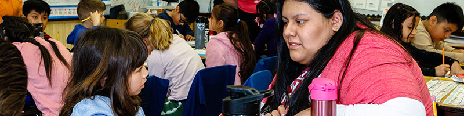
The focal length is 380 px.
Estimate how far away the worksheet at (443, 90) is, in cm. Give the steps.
Edge pixels: (436, 101), (458, 82)
True size ≈ 15.8 cm
Size in pixels = √((458 - 436)² + (101 - 82)²) = 29 px
Depth = focal length · true size / size in pixels = 380 · 15.8 / 29 = 207.0 cm
